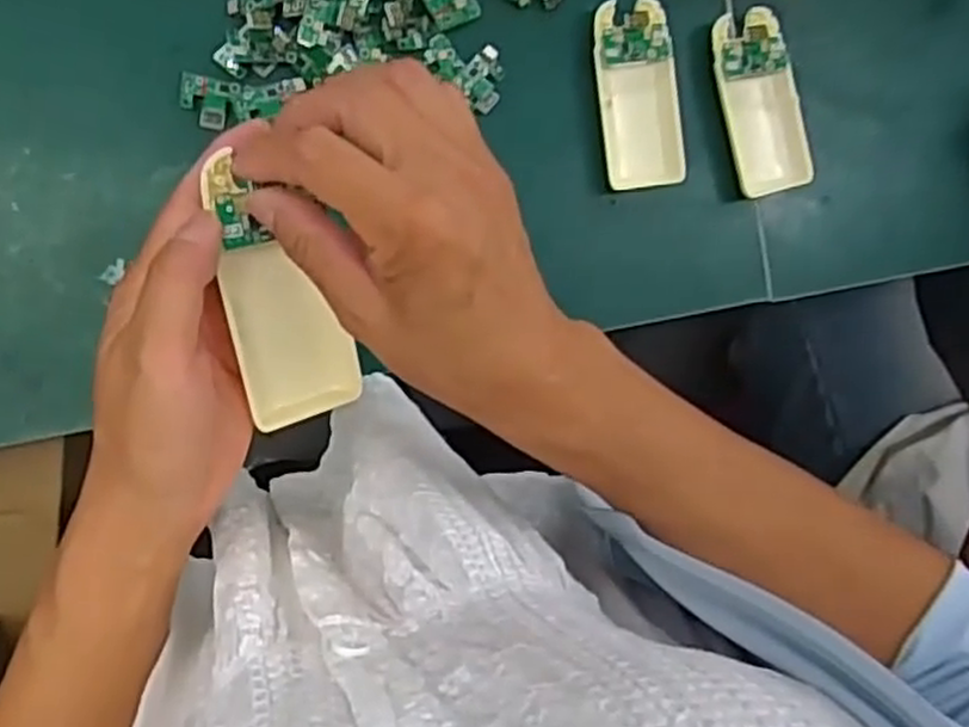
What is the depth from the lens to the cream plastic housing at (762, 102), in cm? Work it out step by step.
Opposite edges: (731, 10), (772, 195)
Physical span across the line of sight: about 11.3 cm
Span in the image = sqrt((772 - 731)^2 + (195 - 10)^2) = 189 px
Focal length: about 890 px
Distance from the camera = focal length * physical span / span in the image = 890 * 11.3 / 189 = 53.2 cm
